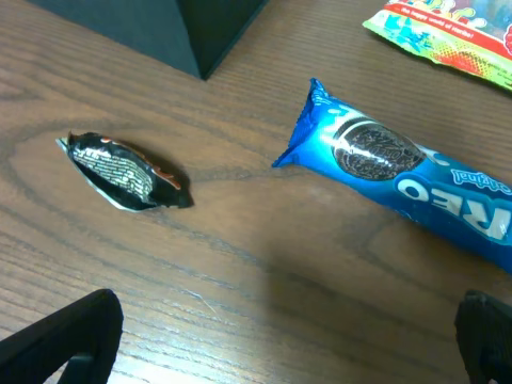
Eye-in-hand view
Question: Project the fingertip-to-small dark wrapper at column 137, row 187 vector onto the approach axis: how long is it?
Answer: approx. 0.100 metres

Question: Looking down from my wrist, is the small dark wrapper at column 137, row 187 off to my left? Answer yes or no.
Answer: yes

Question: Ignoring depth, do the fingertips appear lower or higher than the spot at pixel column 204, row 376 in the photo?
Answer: higher

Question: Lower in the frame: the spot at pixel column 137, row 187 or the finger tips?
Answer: the finger tips

